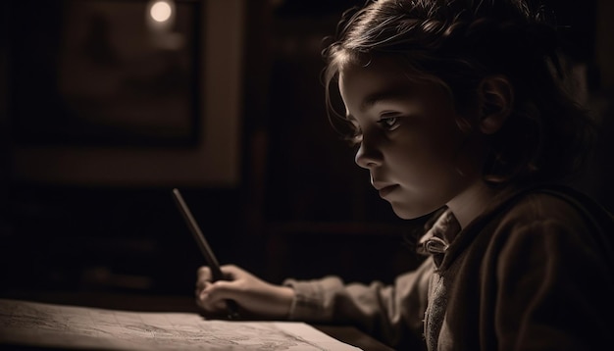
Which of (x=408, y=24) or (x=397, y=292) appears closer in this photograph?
(x=408, y=24)

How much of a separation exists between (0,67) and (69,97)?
0.89 ft

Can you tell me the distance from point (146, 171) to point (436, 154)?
6.27ft

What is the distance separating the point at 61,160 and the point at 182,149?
44 centimetres

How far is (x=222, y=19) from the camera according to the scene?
2369mm

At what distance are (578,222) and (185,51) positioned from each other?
207 centimetres

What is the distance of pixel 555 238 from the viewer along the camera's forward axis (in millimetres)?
462

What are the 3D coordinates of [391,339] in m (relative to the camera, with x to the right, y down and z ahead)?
(0.11, 0.22, 0.86)

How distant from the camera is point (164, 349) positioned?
50 centimetres

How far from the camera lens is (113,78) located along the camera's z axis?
2379 millimetres

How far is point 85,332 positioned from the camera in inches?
24.6

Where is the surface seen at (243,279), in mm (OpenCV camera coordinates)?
(-86, 142, 877)

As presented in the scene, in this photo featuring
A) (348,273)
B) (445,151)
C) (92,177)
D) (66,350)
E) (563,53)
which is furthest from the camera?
(92,177)

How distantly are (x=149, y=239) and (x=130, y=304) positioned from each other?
1.44 meters

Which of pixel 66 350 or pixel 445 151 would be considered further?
pixel 445 151

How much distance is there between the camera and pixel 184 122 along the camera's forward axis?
7.82ft

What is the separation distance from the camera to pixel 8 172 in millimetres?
2344

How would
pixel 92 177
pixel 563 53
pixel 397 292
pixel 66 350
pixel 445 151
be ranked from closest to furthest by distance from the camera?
pixel 66 350
pixel 445 151
pixel 563 53
pixel 397 292
pixel 92 177

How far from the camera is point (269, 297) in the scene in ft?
2.81

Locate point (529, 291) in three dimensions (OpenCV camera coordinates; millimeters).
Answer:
(157, 82, 456)

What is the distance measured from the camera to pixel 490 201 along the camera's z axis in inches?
23.6

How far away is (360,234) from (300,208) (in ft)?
0.89

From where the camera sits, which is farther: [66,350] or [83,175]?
[83,175]
